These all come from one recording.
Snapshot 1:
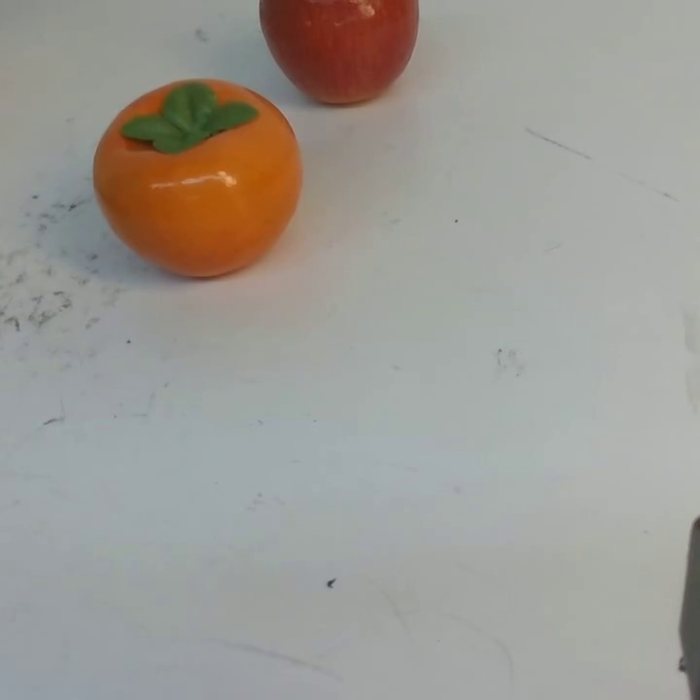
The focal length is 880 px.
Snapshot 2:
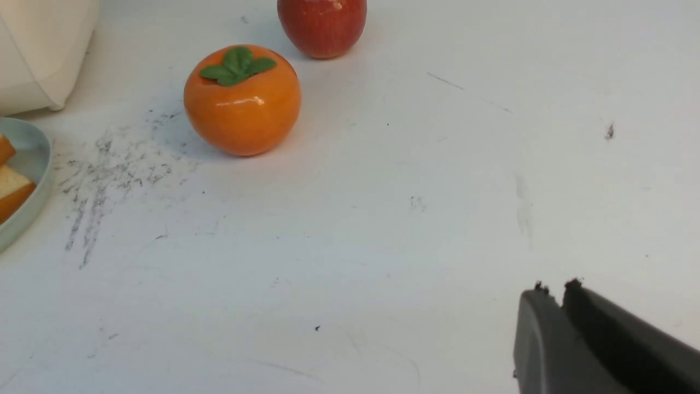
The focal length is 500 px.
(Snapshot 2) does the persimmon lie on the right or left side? Left.
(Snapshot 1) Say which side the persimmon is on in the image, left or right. Left.
